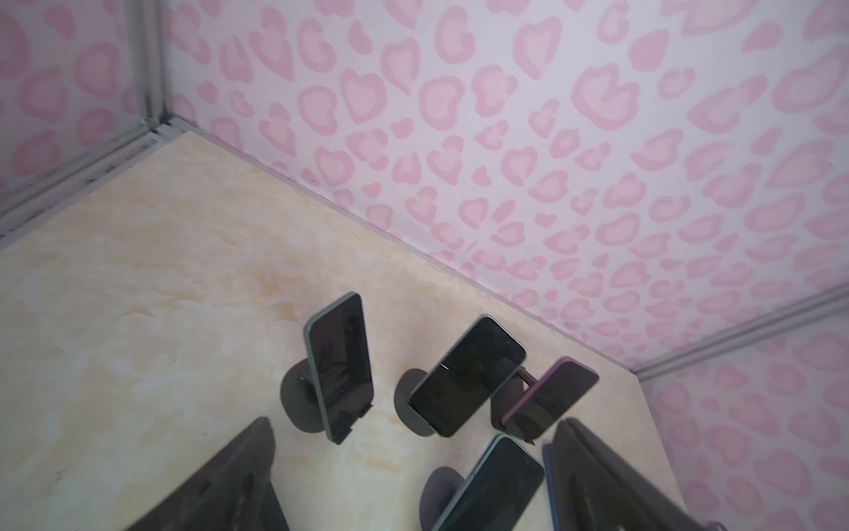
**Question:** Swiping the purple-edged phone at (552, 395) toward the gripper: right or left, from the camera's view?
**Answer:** left

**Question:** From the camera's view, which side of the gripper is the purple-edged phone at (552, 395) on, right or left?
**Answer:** right

